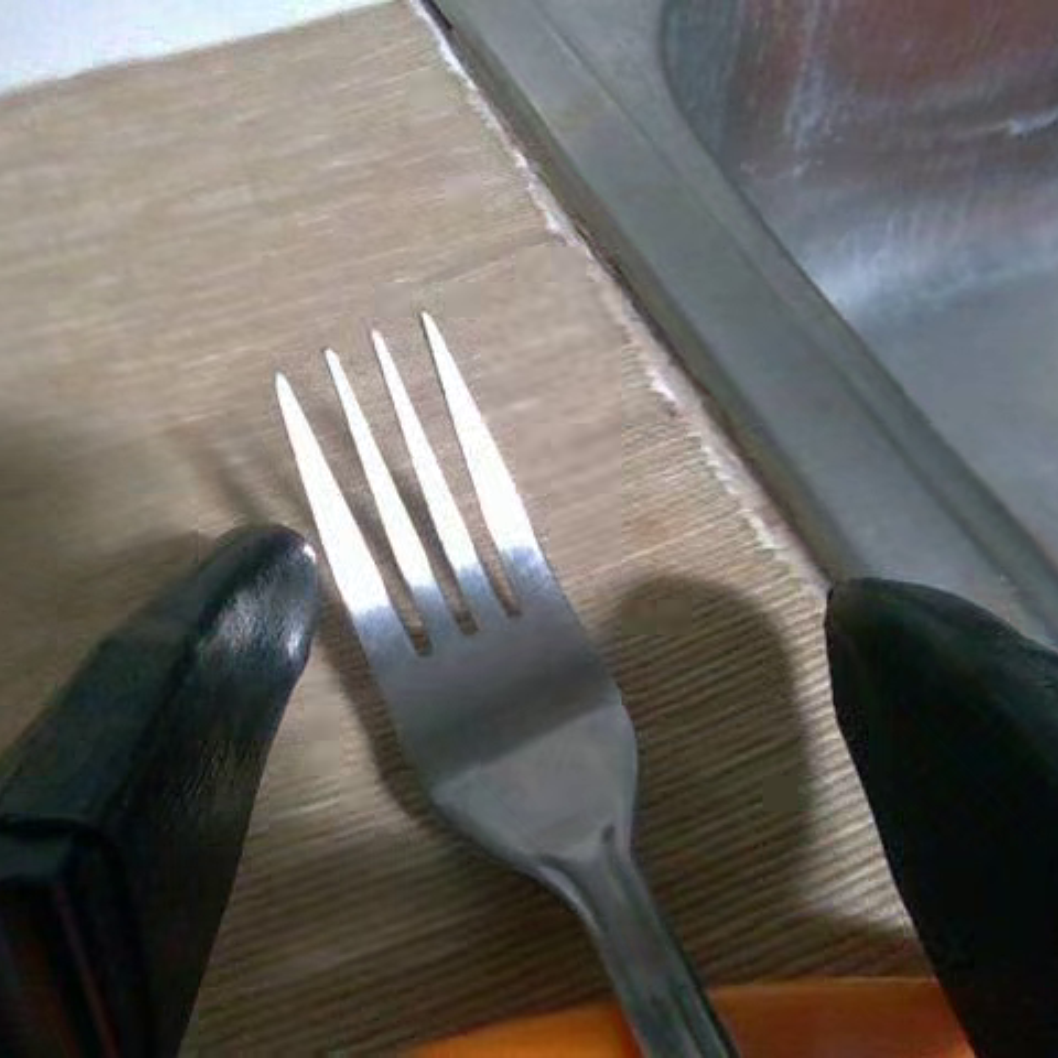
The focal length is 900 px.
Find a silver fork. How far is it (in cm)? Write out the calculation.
Location: (512, 726)
Opposite edges: (411, 761), (603, 666)
Size in the image = √((603 − 411)² + (761 − 666)²) = 214 px
True size ≈ 2.8 cm
Depth = focal length × true size ÷ size in the image = 900 × 2.8 ÷ 214 = 11.8 cm
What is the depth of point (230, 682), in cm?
8.2
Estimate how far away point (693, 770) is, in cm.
11.3
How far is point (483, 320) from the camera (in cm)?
15.6
